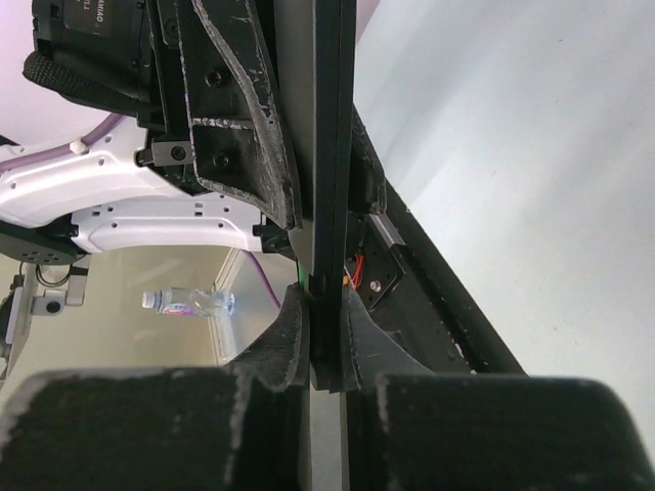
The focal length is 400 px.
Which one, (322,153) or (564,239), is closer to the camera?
(322,153)

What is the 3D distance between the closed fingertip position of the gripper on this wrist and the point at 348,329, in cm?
5.1

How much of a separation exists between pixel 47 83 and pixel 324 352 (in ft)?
0.687

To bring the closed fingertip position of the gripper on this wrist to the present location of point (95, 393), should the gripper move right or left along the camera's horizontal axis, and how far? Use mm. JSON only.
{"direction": "left", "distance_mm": 19}

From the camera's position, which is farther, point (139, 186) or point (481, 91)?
point (481, 91)

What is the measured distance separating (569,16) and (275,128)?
36.7cm

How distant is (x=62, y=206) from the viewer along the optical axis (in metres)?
0.340

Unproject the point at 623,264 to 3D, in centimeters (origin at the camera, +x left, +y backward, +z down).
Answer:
(-20.8, -28.2, 1.2)

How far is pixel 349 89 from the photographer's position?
0.272 feet

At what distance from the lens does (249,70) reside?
0.354 feet

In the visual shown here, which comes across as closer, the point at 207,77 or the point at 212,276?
the point at 207,77

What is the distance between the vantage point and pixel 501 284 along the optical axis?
360 millimetres

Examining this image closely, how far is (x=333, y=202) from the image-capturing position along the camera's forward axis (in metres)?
0.096

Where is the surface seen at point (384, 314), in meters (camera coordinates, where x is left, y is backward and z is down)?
(-0.062, -0.474, 0.079)

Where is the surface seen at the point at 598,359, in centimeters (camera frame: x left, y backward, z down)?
(-19.3, -28.7, 8.1)

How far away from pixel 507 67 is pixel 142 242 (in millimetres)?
413

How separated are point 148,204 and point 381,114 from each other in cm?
31.7

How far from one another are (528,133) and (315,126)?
0.335m

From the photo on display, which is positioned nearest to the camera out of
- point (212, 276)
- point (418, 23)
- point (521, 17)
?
point (521, 17)

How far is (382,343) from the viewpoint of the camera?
9.0 centimetres

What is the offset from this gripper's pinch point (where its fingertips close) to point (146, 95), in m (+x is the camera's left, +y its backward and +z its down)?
(0.101, -0.070, -0.101)

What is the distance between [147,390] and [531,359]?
0.355 metres

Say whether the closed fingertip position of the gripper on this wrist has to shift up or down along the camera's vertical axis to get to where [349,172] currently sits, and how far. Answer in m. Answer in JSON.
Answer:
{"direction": "up", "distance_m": 0.036}

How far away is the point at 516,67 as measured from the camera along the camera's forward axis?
0.377m

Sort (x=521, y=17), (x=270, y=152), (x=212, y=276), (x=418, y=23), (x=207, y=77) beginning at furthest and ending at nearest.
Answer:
(x=212, y=276) > (x=418, y=23) > (x=521, y=17) > (x=207, y=77) > (x=270, y=152)

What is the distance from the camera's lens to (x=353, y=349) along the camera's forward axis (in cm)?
8.6

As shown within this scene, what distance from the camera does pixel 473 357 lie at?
37.7 cm
